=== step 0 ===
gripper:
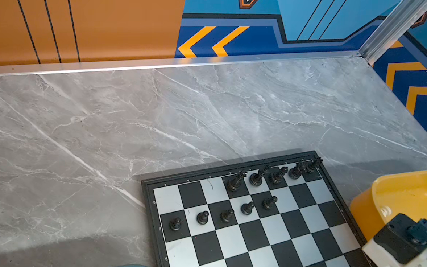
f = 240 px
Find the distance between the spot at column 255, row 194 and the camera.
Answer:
Approximately 15.0 inches
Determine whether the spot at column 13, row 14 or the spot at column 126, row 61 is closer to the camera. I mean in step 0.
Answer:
The spot at column 13, row 14
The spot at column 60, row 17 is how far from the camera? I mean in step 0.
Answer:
Approximately 15.7 inches
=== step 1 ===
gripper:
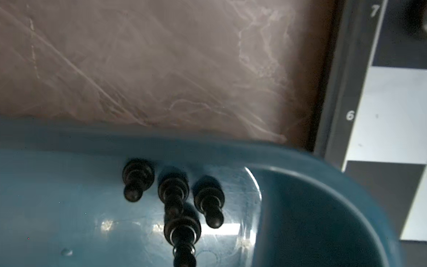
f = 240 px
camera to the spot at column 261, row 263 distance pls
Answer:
Approximately 5.3 inches
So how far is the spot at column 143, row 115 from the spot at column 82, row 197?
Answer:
Approximately 2.0 inches
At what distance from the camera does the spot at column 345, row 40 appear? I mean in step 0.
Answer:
Approximately 29.6 inches
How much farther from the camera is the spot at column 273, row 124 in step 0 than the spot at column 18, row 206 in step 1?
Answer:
15.6 inches
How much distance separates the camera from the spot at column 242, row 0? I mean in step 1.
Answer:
Approximately 4.4 inches
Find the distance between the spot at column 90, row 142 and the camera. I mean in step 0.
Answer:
Approximately 14.3 inches
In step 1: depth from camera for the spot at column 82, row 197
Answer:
Approximately 4.6 inches
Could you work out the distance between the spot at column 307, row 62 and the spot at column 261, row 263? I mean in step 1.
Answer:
Approximately 3.9 inches
